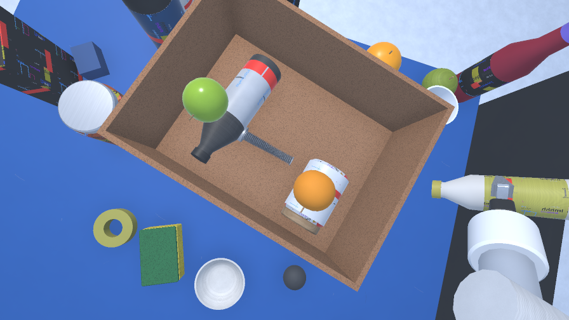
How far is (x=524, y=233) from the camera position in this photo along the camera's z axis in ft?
0.987

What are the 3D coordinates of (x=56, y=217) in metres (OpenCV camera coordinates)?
(-0.416, 0.105, 0.487)

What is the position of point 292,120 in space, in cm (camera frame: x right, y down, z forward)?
(1.6, -7.9, 54.2)

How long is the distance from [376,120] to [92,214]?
1.894 ft

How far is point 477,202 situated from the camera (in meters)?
0.402

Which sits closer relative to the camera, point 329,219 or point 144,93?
point 144,93

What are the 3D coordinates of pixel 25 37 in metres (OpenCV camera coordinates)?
(-0.380, -0.179, 0.391)

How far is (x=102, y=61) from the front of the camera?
511mm

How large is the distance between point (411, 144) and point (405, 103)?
0.069 metres

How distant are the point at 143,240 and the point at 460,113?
678mm

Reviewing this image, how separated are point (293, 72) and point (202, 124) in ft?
0.699

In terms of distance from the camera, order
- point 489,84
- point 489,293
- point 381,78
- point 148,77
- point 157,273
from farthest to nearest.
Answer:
point 489,84 > point 157,273 > point 381,78 > point 148,77 > point 489,293

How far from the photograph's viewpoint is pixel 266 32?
0.480 m

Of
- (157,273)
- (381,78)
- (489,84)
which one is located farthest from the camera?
(489,84)

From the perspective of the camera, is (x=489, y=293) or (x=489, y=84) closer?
(x=489, y=293)

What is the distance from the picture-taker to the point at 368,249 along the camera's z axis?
37.2cm

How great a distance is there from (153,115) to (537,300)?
0.524 m

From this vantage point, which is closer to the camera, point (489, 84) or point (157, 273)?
point (157, 273)

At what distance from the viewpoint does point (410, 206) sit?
1.799 ft

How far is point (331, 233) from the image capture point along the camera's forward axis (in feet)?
1.723

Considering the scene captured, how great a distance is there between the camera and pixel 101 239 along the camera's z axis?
47.2 centimetres

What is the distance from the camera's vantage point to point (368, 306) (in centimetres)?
51.9

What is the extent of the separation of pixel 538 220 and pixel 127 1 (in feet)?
2.460
